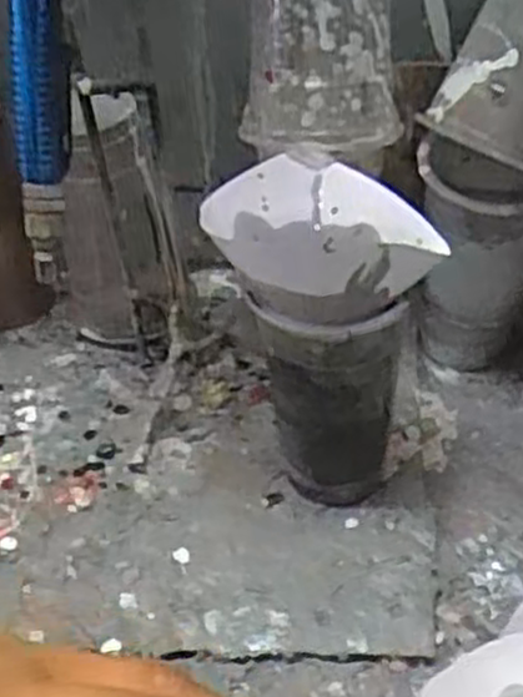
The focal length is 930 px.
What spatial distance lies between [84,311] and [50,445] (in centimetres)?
11.3

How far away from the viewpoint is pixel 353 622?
1.676ft

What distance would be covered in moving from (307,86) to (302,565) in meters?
0.266

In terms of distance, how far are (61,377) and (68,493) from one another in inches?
3.89

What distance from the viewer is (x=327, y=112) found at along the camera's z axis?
0.506 metres

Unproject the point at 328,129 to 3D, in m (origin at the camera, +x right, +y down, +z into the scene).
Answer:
(0.037, -0.117, 0.510)

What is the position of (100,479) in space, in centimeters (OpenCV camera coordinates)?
(-10.1, 8.4, 58.9)

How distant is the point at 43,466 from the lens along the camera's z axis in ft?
1.963

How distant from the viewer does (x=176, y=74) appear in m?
0.621

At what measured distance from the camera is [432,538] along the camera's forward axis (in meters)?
0.547

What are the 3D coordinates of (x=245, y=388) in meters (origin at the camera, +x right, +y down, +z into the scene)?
(-0.011, 0.028, 0.633)

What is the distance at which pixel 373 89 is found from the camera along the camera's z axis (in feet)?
1.677

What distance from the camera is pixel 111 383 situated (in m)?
0.642

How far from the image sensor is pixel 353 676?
49.8cm

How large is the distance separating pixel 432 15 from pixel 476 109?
0.389ft

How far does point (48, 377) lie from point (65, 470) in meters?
0.083

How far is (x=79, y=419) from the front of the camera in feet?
2.046
